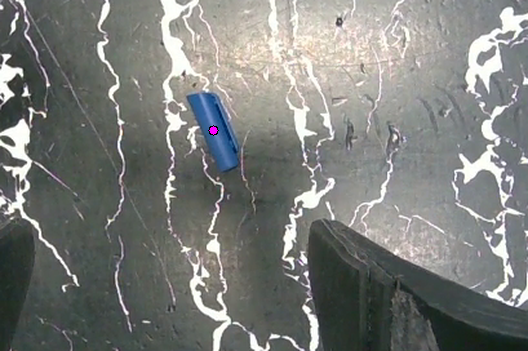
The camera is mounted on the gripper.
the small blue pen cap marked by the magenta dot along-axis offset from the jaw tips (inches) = 3.8
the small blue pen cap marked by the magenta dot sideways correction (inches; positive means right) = +0.7
